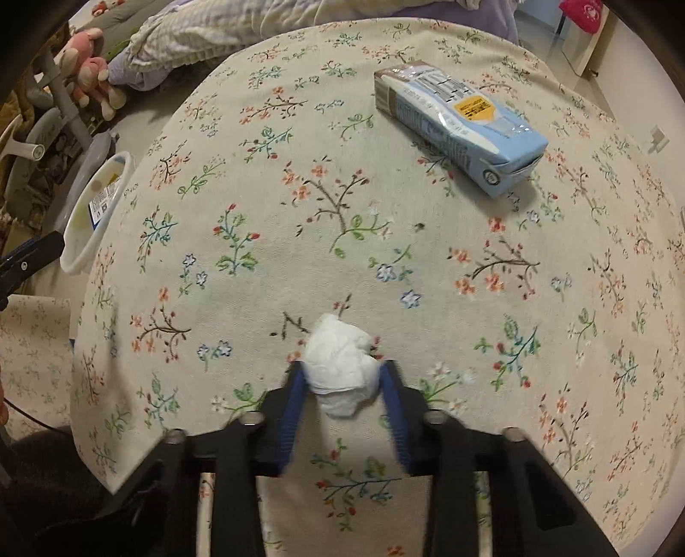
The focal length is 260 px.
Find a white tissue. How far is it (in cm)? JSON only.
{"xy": [341, 372], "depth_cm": 10.7}
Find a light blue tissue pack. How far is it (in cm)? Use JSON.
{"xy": [483, 138], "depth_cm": 10.7}
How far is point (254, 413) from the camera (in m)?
0.078
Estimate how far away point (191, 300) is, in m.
0.142
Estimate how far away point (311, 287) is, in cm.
13.6
